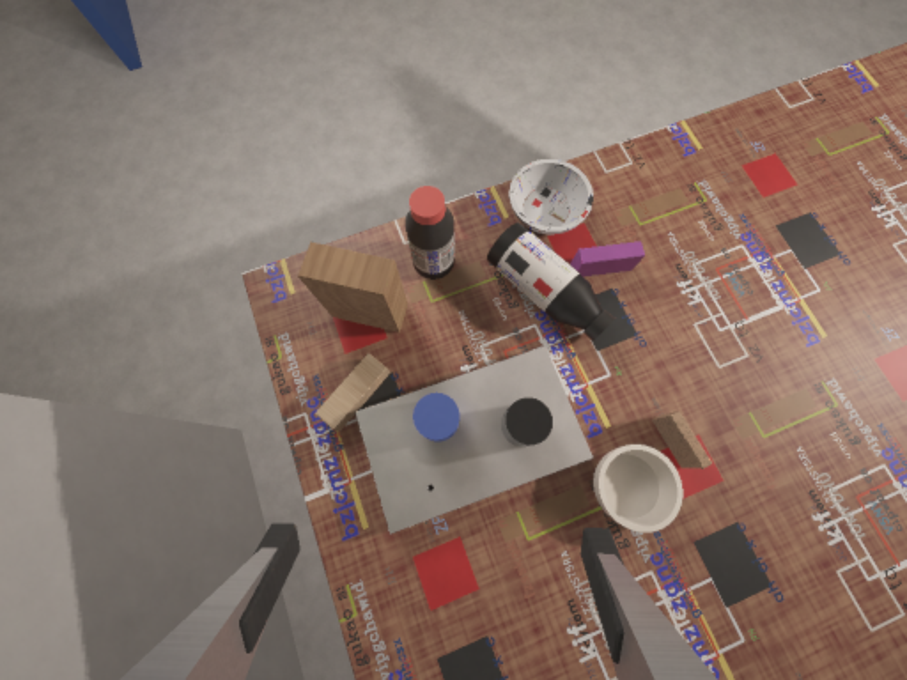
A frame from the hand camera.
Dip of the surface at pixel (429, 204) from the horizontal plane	1 degree
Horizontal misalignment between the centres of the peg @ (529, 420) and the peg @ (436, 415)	3in
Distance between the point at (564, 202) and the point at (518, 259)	5in
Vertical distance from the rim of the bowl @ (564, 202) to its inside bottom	1in
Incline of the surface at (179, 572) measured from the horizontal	90 degrees
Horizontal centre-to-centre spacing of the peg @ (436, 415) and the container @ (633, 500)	7in
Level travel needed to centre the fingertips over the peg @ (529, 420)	3in
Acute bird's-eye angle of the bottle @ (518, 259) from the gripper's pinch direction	45 degrees
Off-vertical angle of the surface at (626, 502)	90 degrees
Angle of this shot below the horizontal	74 degrees
